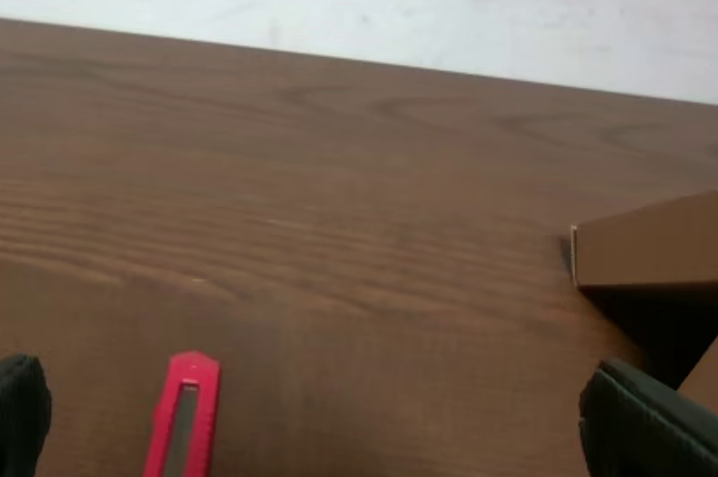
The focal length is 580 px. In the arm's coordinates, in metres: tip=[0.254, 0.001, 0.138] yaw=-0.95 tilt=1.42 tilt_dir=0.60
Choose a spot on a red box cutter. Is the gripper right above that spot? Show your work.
Red box cutter: at (177, 431)
Going straight down, the gripper lands: below the image
Error right in the image: about -0.041 m
Error up in the image: about 0.081 m
Image right, in the arm's axes = (cos(yaw), sin(yaw)) = (cos(-0.95), sin(-0.95)) = (0.582, -0.813)
Image up, in the arm's axes = (-sin(yaw), cos(yaw)) = (0.813, 0.582)
Move = error right * image right + error up * image up = -0.041 * (0.582, -0.813) + 0.081 * (0.813, 0.582) = (0.042, 0.080) m
Goal = tip + move = (0.254, 0.001) + (0.042, 0.080) = (0.296, 0.081) m
Distance to move = sqrt(0.042^2 + 0.080^2) = 0.090 m
Lined up (within 0.02 m)? 0.090 >= 0.02, so no
